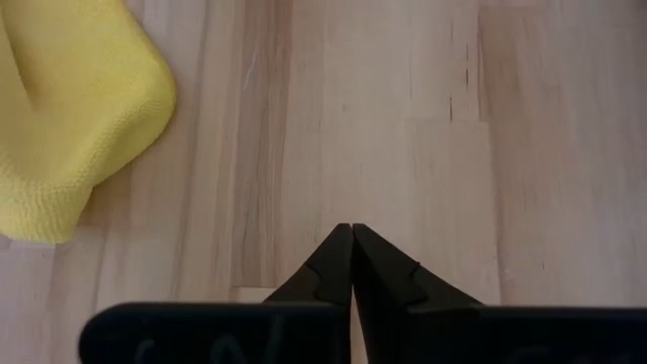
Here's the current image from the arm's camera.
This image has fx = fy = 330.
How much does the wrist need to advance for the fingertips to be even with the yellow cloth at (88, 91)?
2.7 inches
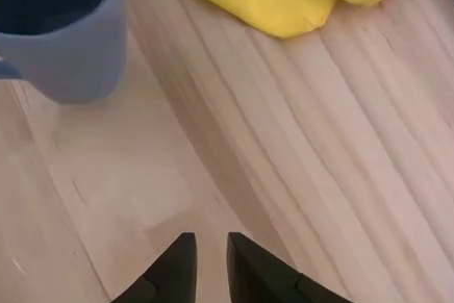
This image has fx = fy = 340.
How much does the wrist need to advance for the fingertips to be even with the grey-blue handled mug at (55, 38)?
3.1 inches
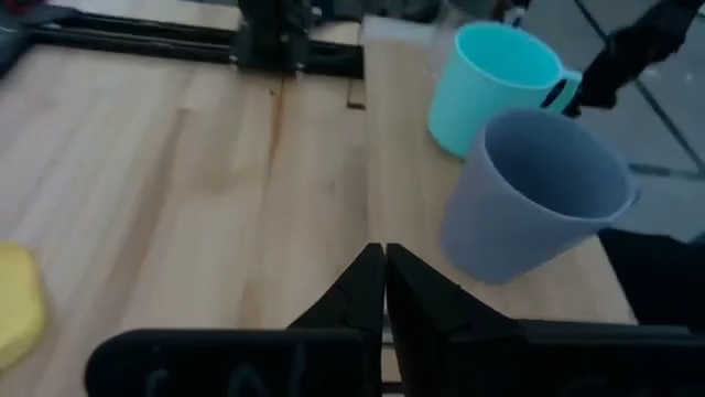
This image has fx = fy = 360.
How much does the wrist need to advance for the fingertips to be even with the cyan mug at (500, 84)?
6.8 inches
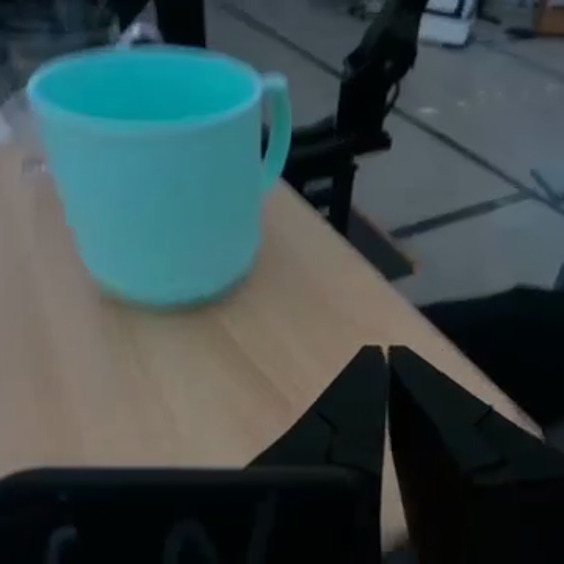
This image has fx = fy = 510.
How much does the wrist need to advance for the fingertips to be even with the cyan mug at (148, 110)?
6.4 inches
